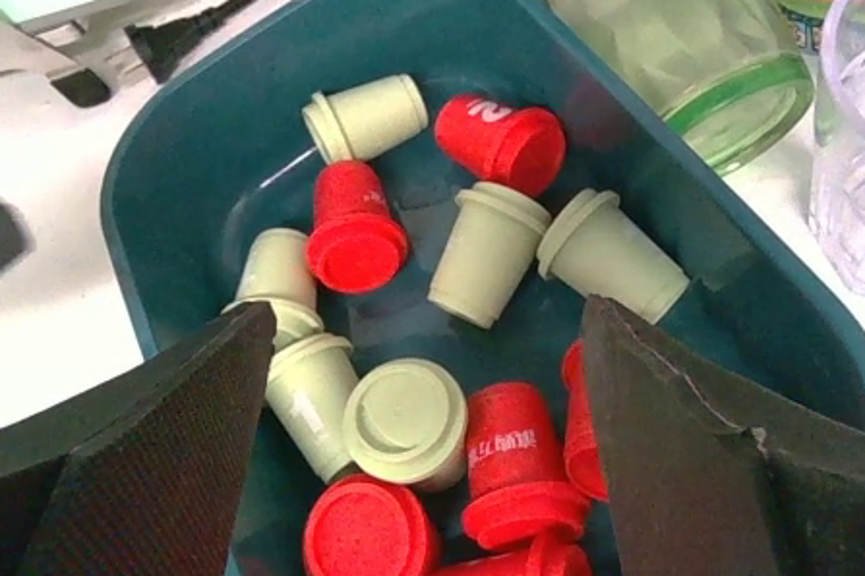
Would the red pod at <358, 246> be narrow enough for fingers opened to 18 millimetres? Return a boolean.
false
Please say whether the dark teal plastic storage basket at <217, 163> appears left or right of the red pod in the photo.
left
